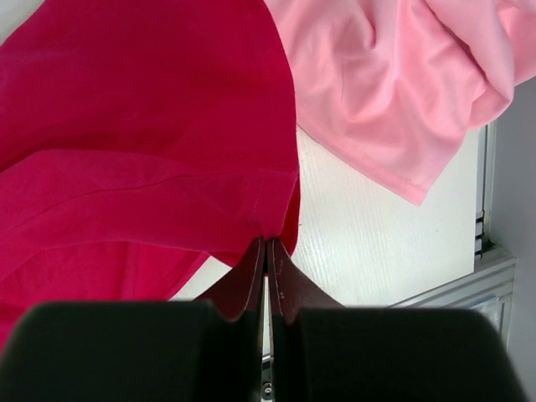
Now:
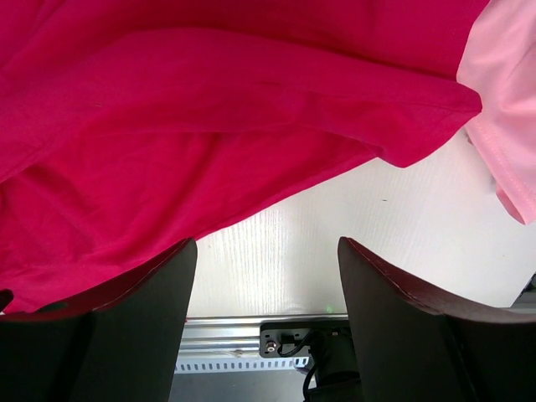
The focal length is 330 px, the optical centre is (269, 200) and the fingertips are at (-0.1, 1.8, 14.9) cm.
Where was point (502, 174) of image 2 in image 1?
[374, 174]
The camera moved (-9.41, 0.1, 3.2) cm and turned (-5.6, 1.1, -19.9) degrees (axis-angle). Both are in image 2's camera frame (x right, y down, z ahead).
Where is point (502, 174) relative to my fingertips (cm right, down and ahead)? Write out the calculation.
Match in image 1: (374, 174)
Lens distortion: small
Corrected for the turn = (374, 174) rotated by (5.6, -1.1, 19.9) degrees = (376, 179)
Parallax in x = 376 − 502 = -126 px
Pixels from centre = 376 − 269 = 107 px
Depth = (focal length × move right − pixels from centre × move ahead) / parallax = (330 × (-9.41) − 107 × 3.2) / (-126) = (-3105.3 − 342.4) / (-126) = -3447.7 / (-126) = 27.4 cm
Right of the camera = (x − centre x) × depth / focal length = (502 − 269) × 27.4 / 330 = 19.3 cm
Down from the camera = (y − centre y) × depth / focal length = (174 − 200) × 27.4 / 330 = -2.2 cm
Offset = (right, down, depth) − fingertips = (19.3, -2.2, 27.4) − (-0.1, 1.8, 14.9) = (19.4, -4.0, 12.5) cm
Between the fingers? no
